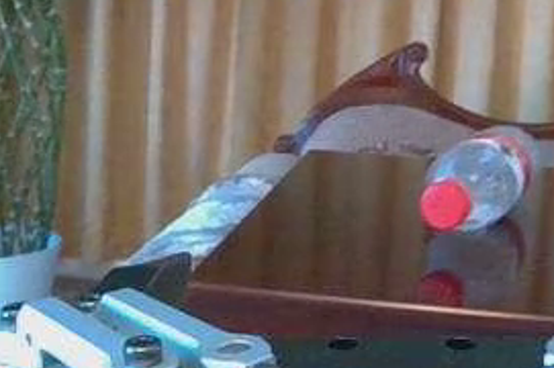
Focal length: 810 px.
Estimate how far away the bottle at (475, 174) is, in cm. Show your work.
Actual span ≈ 6.2 cm
Endpoints: (460, 144), (498, 219)
Apparent span = sqrt((498 - 460)^2 + (219 - 144)^2) = 84 px
Depth = focal length * actual span / apparent span = 810 * 6.2 / 84 = 59.8 cm
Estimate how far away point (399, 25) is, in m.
2.557
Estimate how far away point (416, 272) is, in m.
0.499
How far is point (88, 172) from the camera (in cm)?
266.3
